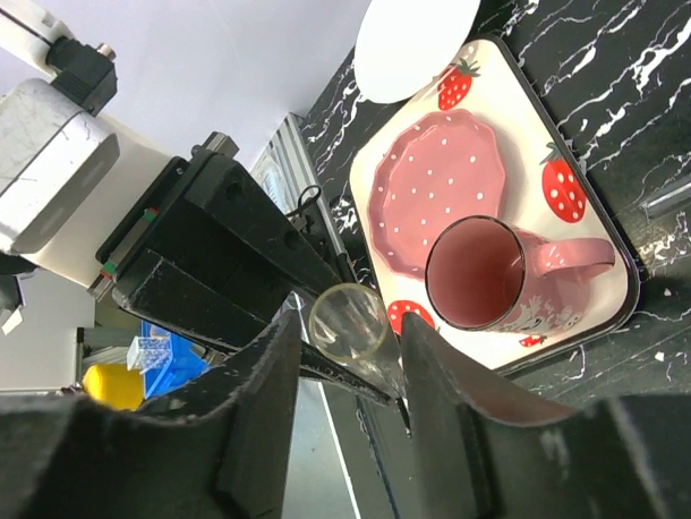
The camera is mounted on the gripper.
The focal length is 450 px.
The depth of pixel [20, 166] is 11.0 cm.
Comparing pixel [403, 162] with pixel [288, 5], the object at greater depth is pixel [288, 5].
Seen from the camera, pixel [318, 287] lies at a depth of 18.7 cm.
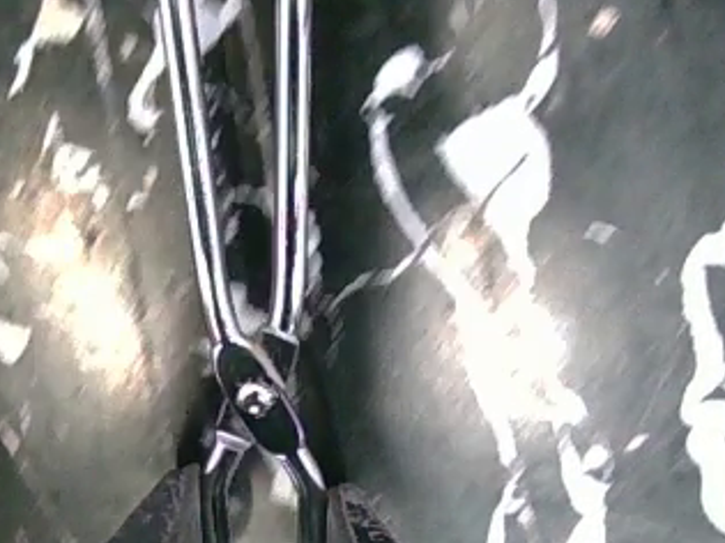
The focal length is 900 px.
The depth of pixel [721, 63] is 13.3 cm.
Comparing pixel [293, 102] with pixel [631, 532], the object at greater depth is pixel [631, 532].
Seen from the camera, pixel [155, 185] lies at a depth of 13.3 cm.
